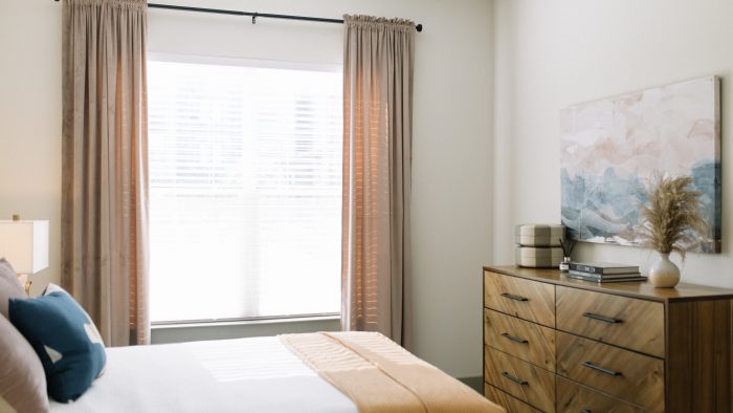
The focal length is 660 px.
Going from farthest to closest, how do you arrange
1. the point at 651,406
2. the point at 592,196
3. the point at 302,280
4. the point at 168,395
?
the point at 302,280
the point at 592,196
the point at 651,406
the point at 168,395

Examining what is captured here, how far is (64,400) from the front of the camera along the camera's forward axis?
2.03 meters

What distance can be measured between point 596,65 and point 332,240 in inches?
76.0

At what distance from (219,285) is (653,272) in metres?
2.53

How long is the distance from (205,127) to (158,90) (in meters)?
0.35

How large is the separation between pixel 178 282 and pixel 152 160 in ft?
2.49

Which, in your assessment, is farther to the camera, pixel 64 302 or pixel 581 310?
pixel 581 310

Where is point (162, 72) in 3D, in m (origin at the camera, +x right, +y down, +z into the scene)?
(-1.24, -0.81, 4.02)

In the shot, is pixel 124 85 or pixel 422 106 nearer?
pixel 124 85

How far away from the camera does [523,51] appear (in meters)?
4.29

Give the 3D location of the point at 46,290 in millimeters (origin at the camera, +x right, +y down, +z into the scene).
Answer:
(-1232, 325, 2539)

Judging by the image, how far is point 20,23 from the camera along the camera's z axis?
12.3ft

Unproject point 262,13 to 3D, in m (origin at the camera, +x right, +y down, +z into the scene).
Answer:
(-0.66, -1.21, 4.14)

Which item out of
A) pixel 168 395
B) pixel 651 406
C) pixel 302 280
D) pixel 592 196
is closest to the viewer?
pixel 168 395

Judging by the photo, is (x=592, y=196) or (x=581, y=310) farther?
(x=592, y=196)

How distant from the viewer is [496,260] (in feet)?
15.0

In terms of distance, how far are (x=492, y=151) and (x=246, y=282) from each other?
6.28ft

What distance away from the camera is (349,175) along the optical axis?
4219mm

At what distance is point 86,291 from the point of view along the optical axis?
375cm

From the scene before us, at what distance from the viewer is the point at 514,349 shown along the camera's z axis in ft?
11.2

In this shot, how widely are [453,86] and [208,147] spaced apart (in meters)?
1.71

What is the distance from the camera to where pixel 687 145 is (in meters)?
2.90

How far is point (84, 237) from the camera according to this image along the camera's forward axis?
375 centimetres
